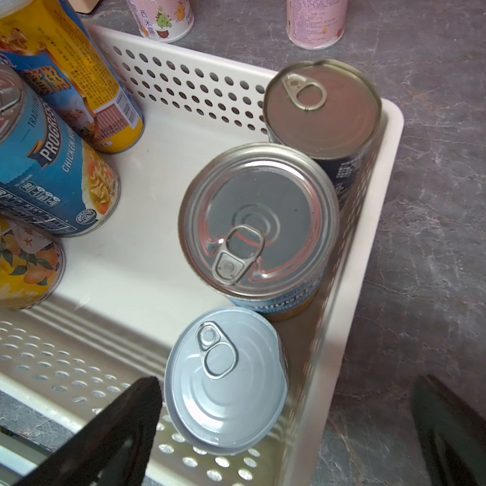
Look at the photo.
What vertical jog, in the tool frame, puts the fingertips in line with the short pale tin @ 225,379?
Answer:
Down: 5.5 centimetres
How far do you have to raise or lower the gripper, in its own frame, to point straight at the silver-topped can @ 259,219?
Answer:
Up: 3.0 centimetres
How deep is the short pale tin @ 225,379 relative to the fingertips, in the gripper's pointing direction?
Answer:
4.8 centimetres
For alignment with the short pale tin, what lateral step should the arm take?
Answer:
Left: 3.4 centimetres
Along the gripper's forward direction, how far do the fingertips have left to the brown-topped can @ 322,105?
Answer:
12.7 centimetres
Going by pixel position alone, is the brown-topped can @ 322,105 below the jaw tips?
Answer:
No
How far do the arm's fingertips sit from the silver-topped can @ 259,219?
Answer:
8.2 centimetres
